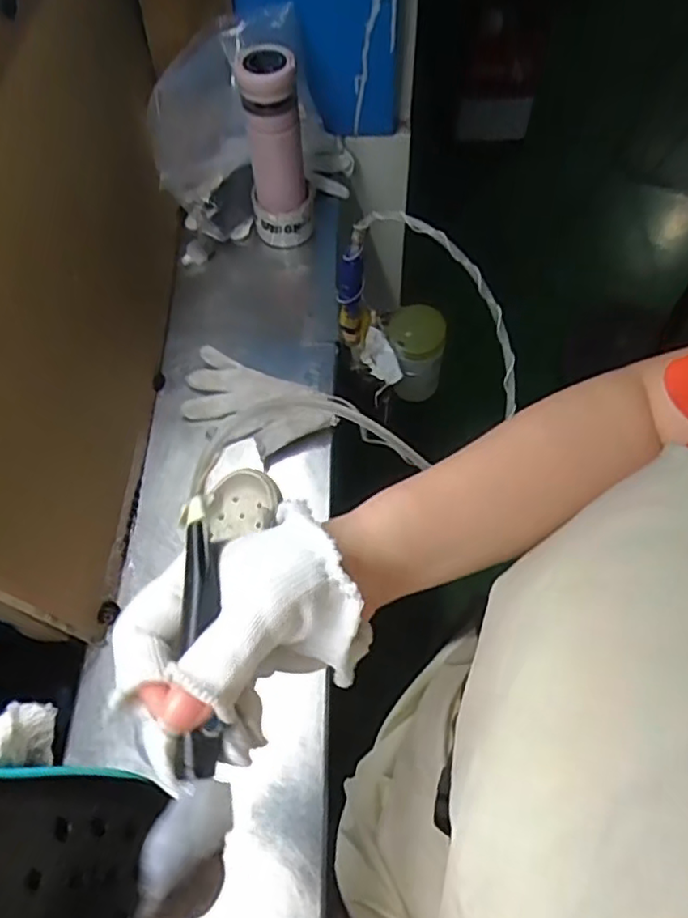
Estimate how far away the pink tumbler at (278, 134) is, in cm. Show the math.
Endpoints: (262, 44), (289, 248)
Real span ≈ 26.1 cm
Apparent span = sqrt((289 - 262)^2 + (248 - 44)^2) = 206 px
Focal length ≈ 630 px
Depth = focal length * real span / apparent span = 630 * 26.1 / 206 = 79.8 cm
